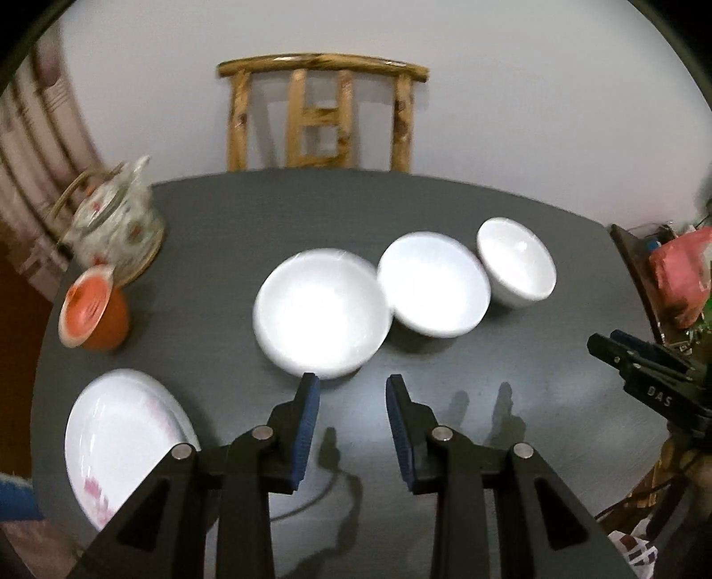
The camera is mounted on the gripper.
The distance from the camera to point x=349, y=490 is 20.1 centimeters.
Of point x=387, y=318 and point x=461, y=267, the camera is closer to point x=387, y=318.
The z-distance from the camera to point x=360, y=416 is 23.5 centimeters.
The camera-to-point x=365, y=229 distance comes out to 34.2 centimeters.
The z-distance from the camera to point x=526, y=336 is 29.0 centimeters.
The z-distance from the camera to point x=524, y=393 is 25.5 centimeters.
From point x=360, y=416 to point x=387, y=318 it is 9.3 centimeters.
